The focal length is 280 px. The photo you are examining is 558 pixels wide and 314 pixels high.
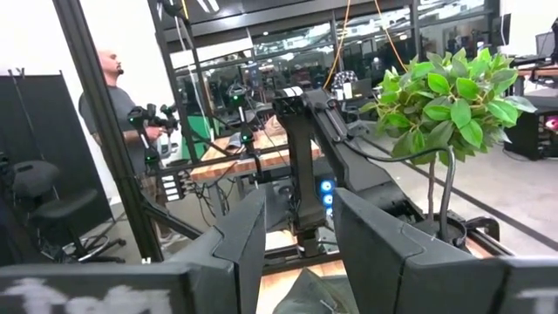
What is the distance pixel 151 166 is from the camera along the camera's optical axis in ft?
5.695

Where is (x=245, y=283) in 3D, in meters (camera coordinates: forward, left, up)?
(0.068, 0.008, -0.031)

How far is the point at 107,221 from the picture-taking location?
3.183 metres

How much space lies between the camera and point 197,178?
64.62 inches

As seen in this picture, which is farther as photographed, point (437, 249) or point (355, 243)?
point (355, 243)

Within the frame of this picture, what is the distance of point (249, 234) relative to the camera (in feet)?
0.235

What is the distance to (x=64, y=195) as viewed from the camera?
8.364ft

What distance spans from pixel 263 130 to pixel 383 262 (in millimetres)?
2130

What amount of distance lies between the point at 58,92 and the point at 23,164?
844mm

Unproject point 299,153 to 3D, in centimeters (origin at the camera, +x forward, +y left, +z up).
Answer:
(57.2, -4.4, 0.2)

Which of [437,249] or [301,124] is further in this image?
[301,124]

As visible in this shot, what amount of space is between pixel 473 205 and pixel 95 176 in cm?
361.3

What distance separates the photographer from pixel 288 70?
418.6 cm

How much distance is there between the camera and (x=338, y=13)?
12.907ft

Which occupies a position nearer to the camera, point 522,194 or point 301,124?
point 301,124

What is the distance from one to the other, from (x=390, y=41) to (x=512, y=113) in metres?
4.078

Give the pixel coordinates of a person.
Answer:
(123, 103)

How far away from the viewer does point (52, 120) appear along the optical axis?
2.656 metres
